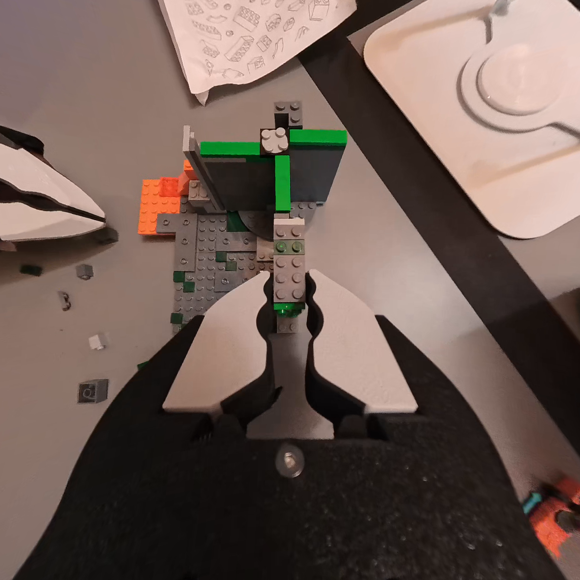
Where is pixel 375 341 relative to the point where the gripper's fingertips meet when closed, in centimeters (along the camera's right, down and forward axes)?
(2.9, 2.6, -6.1)

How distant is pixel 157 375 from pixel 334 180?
7.71 inches

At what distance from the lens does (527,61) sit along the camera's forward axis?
19.5 cm

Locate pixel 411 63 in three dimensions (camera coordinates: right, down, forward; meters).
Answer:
(0.107, -0.198, 0.213)

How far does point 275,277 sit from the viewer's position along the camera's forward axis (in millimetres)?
120

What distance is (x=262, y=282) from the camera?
0.114 metres

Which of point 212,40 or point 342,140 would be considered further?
point 212,40

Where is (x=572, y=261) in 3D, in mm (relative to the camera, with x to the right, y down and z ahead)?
(210, -21, 181)

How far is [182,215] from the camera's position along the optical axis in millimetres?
197

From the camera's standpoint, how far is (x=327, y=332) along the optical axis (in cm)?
8.7

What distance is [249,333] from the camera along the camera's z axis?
86 mm

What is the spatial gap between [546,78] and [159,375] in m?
0.332

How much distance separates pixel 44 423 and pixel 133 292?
12.5 cm

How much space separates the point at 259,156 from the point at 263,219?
0.204 feet

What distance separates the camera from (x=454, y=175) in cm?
19.5

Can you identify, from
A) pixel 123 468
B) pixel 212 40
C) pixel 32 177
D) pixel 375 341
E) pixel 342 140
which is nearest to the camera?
pixel 123 468

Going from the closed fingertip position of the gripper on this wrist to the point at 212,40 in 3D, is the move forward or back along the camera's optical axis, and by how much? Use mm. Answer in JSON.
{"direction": "forward", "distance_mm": 82}

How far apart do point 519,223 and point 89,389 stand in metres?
0.354

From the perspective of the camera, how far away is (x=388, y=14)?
0.227 m

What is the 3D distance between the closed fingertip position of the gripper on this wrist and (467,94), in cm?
21.7

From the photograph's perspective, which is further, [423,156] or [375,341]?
[423,156]

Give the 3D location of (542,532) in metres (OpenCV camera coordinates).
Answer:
(0.155, 0.149, 0.150)

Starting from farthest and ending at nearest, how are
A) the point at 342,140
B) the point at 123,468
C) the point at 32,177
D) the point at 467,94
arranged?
the point at 467,94, the point at 32,177, the point at 342,140, the point at 123,468

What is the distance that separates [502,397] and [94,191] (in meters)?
0.376

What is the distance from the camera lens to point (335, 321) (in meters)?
0.092

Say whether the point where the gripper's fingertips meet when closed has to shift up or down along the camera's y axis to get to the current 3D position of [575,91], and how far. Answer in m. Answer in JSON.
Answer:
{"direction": "up", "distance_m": 0.148}

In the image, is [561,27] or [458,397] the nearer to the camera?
[458,397]
